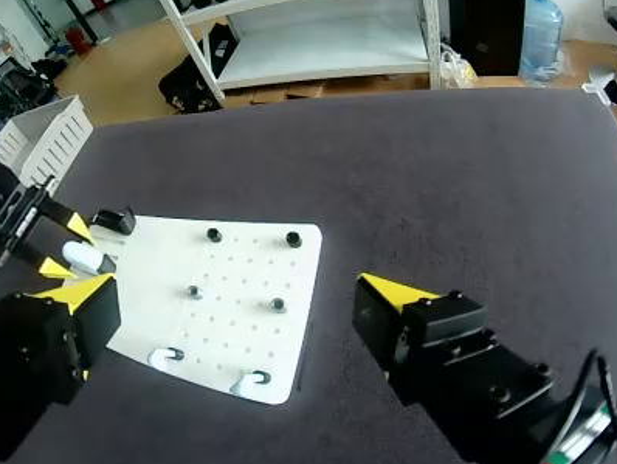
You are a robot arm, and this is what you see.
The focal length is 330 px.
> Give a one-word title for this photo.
Robotics
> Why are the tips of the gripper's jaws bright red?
The tips of the gripper's jaws are yellow, not red.
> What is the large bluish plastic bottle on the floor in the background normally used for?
Holding drinking water
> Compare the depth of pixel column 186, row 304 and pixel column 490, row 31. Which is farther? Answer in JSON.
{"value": "pixel column 490, row 31"}
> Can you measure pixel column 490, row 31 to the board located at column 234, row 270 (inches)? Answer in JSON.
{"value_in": 58.9}
